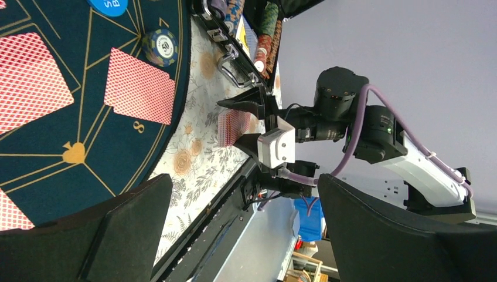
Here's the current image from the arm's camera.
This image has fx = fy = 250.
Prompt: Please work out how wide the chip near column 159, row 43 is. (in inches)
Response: 1.7

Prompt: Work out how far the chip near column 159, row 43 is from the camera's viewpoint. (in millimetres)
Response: 301

